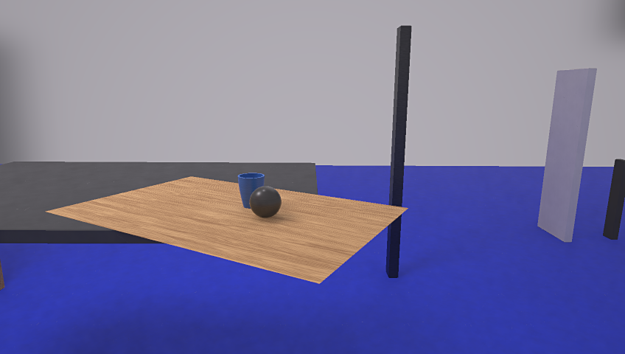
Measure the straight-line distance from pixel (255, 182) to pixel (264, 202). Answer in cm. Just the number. 9.5
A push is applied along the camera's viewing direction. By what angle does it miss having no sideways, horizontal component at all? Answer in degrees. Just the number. 78
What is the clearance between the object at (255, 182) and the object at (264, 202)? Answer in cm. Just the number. 3.1
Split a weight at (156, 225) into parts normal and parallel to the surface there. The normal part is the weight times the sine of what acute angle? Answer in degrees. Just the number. 90
